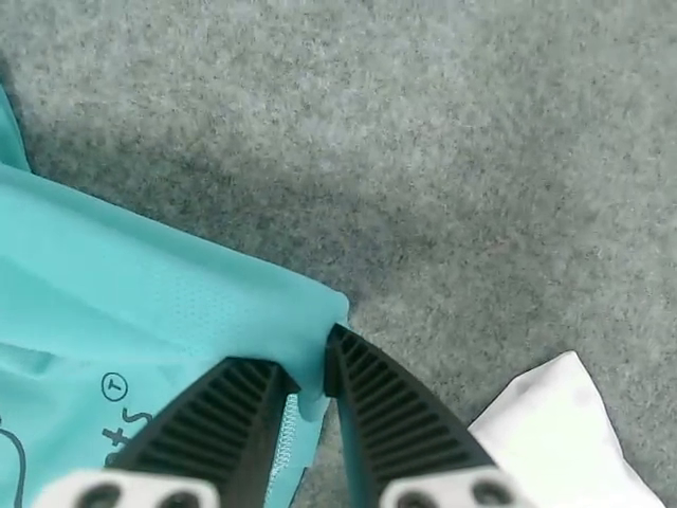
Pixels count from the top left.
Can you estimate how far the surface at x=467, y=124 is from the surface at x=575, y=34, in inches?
3.3 inches.
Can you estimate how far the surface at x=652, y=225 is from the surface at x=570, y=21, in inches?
4.9 inches.
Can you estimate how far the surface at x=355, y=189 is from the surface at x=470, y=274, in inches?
3.0 inches.
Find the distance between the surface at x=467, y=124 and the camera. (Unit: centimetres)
25.0 centimetres.
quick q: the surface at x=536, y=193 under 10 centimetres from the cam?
Nope.
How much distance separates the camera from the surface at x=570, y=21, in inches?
10.4 inches.
